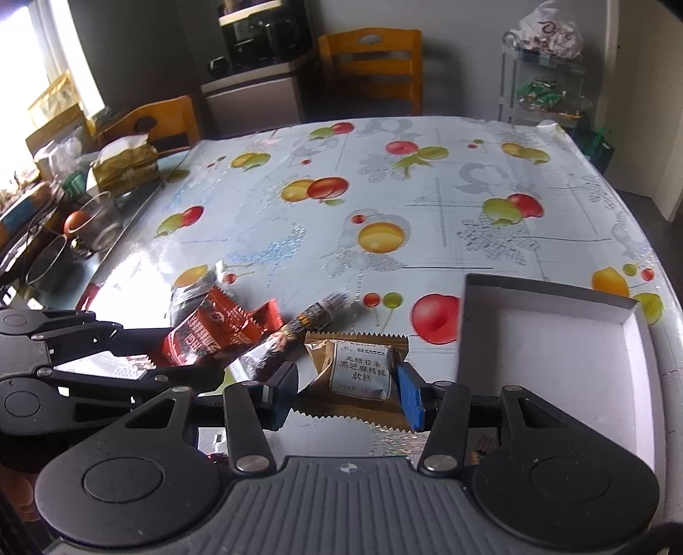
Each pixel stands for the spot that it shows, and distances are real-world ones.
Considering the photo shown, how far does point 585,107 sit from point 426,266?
53.19 inches

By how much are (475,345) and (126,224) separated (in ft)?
2.002

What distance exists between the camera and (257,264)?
36.6 cm

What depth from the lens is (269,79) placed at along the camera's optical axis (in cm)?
95.7

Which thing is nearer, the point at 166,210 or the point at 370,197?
the point at 370,197

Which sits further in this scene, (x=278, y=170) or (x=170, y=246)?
(x=278, y=170)

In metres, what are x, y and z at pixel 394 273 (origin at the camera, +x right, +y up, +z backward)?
(0.047, 0.020, -0.327)

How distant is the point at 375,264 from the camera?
1.107ft

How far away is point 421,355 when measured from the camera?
26.5 centimetres

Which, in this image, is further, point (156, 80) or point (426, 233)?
point (156, 80)

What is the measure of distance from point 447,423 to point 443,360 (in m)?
0.198

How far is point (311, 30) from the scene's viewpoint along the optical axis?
3.301 feet

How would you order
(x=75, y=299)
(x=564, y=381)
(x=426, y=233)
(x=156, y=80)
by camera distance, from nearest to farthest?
(x=564, y=381) → (x=426, y=233) → (x=75, y=299) → (x=156, y=80)

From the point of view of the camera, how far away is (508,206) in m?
0.368

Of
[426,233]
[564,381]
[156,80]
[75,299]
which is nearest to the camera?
[564,381]

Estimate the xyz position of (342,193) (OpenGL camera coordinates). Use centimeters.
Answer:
(-1.0, 13.9, -42.9)

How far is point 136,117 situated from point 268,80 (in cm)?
52.5

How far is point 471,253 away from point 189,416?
319 millimetres

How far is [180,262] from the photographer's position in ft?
1.291

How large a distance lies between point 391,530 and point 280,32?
143.2 cm

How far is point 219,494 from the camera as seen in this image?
0.045 m

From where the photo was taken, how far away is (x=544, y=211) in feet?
1.162

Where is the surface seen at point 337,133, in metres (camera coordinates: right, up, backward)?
(-0.023, 0.306, -0.559)
